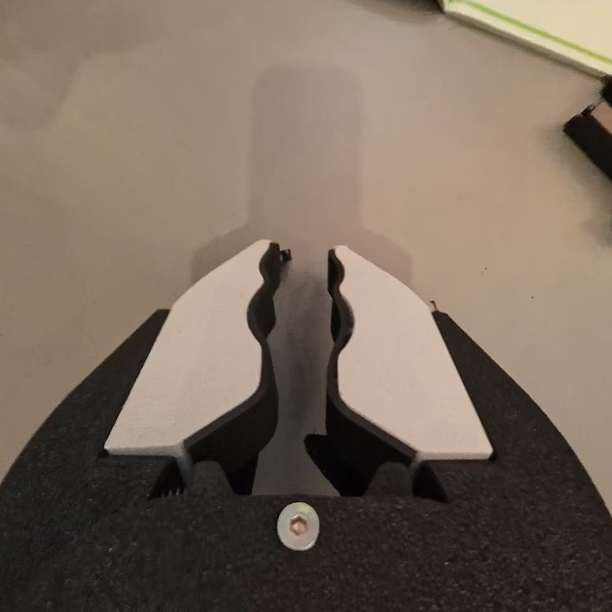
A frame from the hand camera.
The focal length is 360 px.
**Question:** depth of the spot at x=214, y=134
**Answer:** 0.154 m

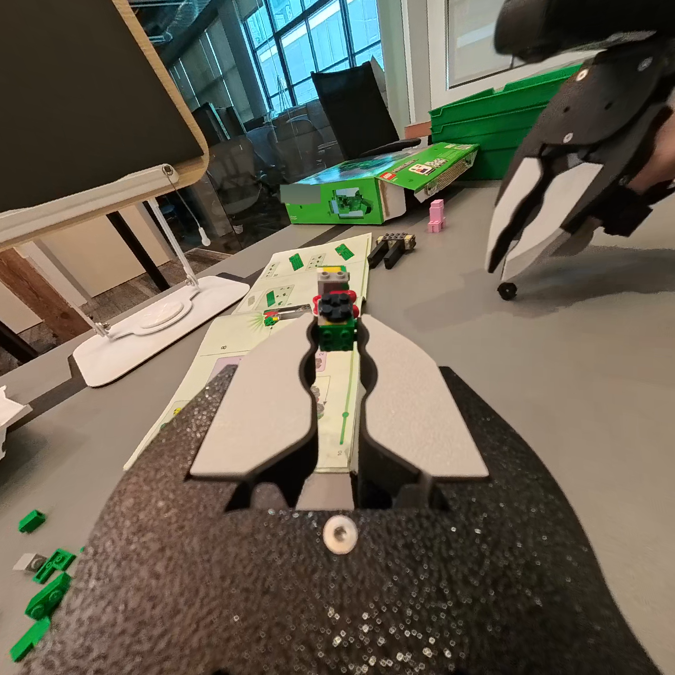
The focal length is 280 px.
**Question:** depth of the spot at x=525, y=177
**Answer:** 0.232 m

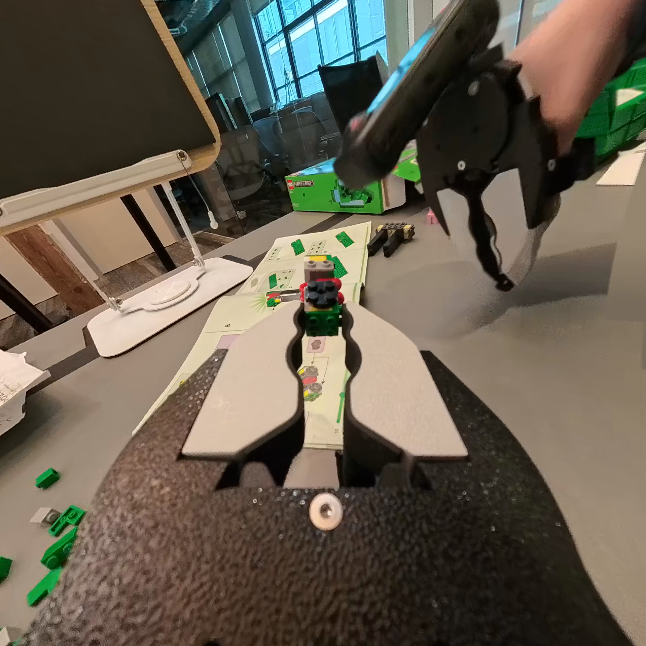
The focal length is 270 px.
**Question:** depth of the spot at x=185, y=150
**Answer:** 0.357 m

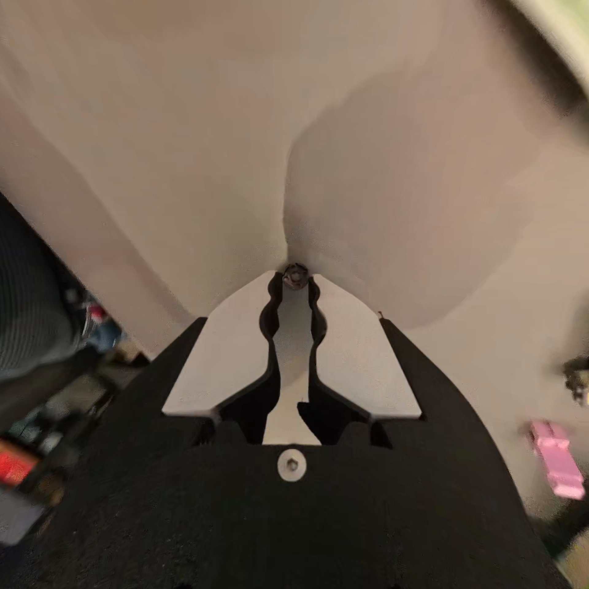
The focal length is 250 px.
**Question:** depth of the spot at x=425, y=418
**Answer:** 0.062 m

